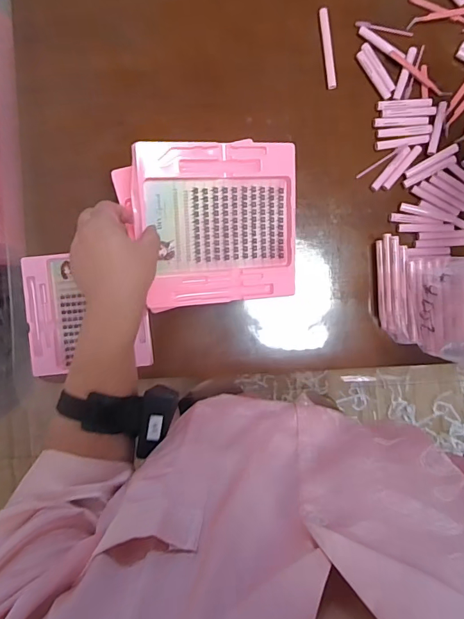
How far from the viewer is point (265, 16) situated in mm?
677

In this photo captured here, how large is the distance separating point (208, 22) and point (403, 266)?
0.494m

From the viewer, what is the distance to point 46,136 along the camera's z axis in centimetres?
69.0

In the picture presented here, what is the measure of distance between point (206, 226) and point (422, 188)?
1.310 feet

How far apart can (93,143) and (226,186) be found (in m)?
0.322

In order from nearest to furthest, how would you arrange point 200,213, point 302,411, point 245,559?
point 245,559 → point 302,411 → point 200,213

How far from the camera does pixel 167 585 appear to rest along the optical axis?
0.244 m

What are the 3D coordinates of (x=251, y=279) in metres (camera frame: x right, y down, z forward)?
(0.025, -0.037, 0.535)

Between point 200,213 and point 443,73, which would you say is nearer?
point 200,213

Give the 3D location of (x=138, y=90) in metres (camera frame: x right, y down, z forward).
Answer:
(-0.153, -0.356, 0.694)

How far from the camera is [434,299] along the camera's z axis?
0.638m

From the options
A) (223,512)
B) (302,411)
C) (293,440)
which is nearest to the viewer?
(223,512)

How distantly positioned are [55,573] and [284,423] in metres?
0.227

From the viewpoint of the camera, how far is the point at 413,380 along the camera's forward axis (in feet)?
5.082

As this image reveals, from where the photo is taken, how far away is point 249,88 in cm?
68.7

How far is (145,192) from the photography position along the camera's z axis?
0.489 meters

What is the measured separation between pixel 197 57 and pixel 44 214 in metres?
0.355

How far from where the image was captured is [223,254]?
531 mm

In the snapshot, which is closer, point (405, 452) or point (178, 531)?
point (178, 531)

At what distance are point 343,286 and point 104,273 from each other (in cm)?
43.4

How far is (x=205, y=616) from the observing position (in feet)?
0.734

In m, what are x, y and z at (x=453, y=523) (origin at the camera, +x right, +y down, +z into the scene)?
(0.141, 0.136, 0.271)

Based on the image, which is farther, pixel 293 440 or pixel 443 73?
pixel 443 73
